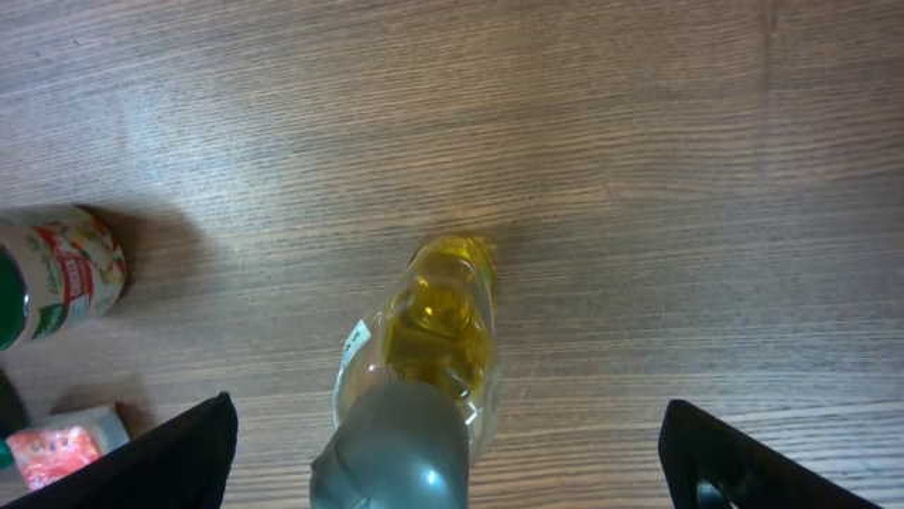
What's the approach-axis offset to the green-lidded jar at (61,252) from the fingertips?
About 0.123 metres.
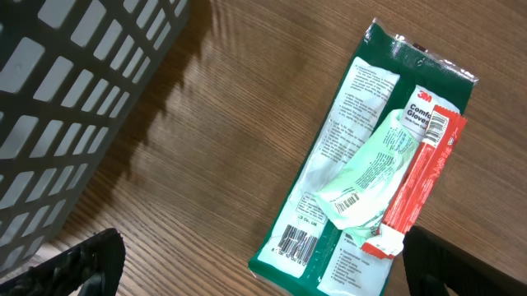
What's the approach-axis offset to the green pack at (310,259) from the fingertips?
About 0.122 metres.
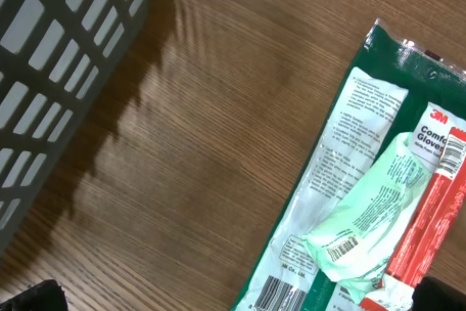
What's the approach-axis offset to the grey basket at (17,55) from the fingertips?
About 0.108 metres.
